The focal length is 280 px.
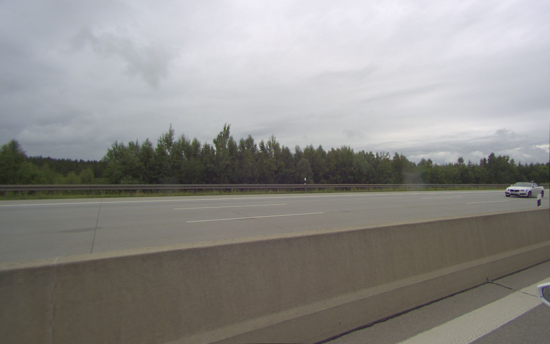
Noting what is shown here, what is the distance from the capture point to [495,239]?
452 centimetres

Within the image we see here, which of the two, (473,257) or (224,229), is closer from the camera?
(473,257)

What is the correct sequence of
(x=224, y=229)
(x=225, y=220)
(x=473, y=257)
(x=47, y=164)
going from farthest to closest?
(x=47, y=164)
(x=225, y=220)
(x=224, y=229)
(x=473, y=257)

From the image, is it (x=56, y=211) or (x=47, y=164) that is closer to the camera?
(x=56, y=211)

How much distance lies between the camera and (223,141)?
56648 mm

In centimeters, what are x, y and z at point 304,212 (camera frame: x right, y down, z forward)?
(117, 155, 1185)

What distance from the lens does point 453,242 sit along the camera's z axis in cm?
393

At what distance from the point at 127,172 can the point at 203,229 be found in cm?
4668

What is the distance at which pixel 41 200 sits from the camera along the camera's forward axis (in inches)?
554

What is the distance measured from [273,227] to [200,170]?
4692 cm

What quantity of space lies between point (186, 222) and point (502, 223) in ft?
26.1

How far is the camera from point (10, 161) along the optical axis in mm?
41332

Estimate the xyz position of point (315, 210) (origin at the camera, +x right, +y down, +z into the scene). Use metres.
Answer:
(1.75, 1.57, 12.80)

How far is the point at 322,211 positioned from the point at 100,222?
8.21 metres

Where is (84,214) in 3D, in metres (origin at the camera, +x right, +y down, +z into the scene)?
(-6.90, 1.40, 10.13)

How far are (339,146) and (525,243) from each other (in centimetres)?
7007

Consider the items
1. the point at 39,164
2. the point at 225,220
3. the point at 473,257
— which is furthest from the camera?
the point at 39,164

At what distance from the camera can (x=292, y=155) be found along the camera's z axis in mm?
68732

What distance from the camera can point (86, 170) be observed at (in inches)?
2347

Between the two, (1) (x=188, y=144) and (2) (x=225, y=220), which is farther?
(1) (x=188, y=144)

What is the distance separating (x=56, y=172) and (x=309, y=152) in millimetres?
49904

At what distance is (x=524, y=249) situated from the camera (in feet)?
16.2

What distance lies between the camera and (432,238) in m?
3.67
